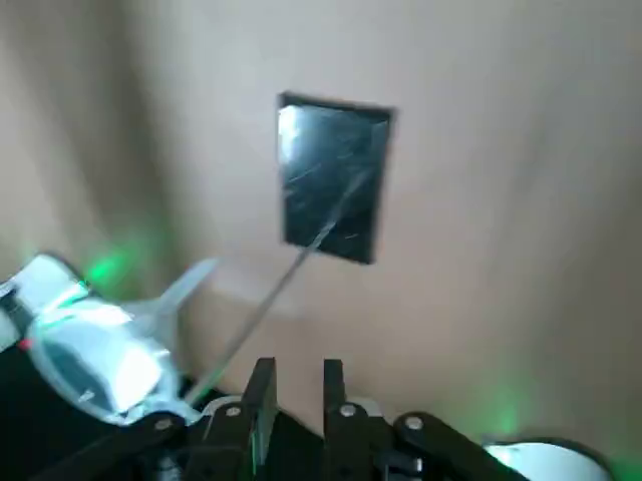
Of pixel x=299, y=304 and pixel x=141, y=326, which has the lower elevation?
pixel x=299, y=304
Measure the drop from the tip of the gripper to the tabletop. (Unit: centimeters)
32 centimetres
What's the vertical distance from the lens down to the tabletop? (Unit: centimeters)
41 centimetres
